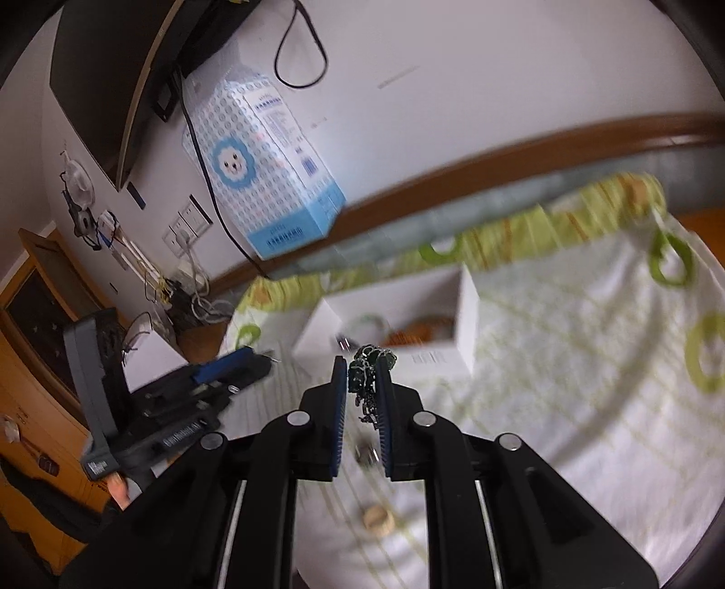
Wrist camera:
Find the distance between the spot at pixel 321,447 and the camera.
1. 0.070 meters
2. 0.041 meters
1
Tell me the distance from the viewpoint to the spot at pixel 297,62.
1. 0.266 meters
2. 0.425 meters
1
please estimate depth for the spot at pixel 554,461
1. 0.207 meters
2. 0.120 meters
2
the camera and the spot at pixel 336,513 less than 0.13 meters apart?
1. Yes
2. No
2
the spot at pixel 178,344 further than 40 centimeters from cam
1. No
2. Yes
2
